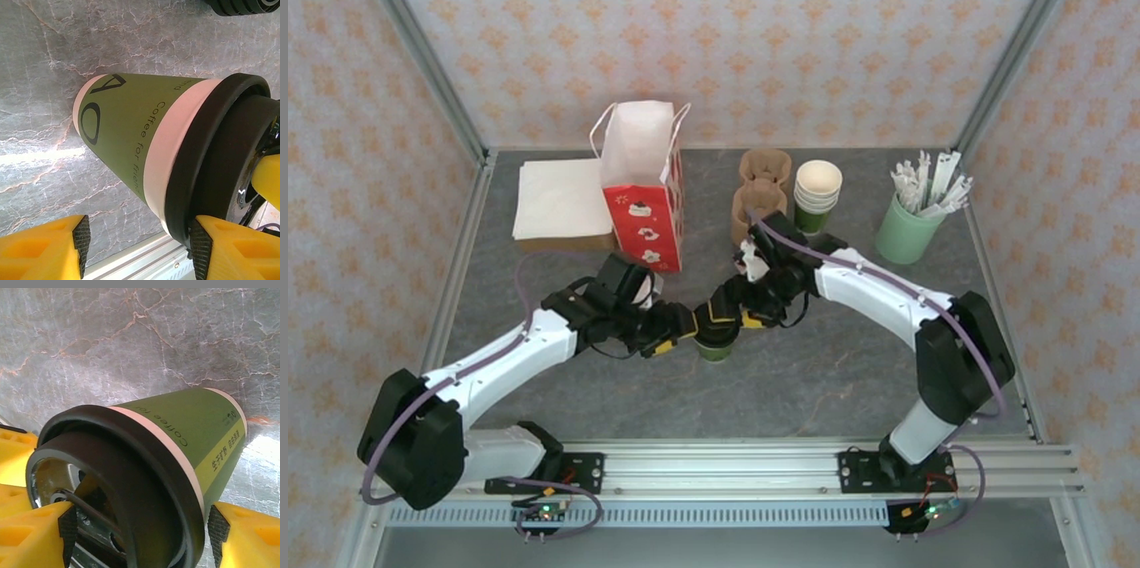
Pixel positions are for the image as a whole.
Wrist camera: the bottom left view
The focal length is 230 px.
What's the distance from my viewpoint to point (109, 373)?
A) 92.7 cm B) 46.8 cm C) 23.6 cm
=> C
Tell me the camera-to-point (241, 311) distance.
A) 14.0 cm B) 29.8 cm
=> A
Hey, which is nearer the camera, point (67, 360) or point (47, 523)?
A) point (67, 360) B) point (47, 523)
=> B
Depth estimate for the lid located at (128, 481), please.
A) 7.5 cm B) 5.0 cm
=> A
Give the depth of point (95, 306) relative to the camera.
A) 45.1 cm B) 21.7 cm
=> B
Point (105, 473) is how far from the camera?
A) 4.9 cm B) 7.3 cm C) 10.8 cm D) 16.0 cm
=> B
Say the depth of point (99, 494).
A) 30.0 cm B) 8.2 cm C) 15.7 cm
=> B
